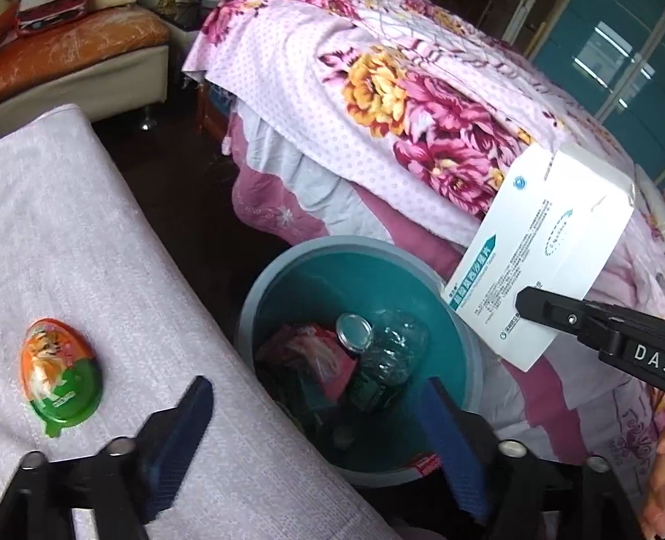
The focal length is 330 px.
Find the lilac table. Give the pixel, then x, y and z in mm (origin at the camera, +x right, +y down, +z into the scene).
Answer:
(55, 239), at (-200, -28, 178)

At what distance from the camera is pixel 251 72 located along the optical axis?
46.9 centimetres

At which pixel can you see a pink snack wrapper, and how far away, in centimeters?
[319,352], 35.2 centimeters

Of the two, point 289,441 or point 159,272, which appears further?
point 159,272

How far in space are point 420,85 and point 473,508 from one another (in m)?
0.41

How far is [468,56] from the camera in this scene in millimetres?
471

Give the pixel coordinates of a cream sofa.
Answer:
[55,67]

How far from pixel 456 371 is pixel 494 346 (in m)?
0.14

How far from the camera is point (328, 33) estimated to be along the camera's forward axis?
39.5 centimetres

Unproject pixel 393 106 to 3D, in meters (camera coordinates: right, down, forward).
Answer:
(0.072, -0.192, 0.349)

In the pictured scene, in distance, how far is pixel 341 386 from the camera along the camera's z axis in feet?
1.15

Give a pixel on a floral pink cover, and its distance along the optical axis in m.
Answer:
(405, 110), 0.340 m

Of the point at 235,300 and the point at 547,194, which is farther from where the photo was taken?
the point at 235,300

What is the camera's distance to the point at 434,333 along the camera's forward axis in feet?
1.17

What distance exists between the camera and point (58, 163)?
0.22 m

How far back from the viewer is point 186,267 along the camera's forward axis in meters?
0.80

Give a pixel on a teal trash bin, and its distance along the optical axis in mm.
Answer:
[270,293], 283 mm

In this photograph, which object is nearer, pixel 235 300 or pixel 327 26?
pixel 327 26

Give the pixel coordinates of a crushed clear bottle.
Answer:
[386, 344]

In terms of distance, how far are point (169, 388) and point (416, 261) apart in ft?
0.88

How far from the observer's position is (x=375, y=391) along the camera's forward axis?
354 mm

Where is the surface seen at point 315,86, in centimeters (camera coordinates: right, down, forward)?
(-1.9, -24.3, 38.9)

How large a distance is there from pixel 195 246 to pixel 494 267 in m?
0.80
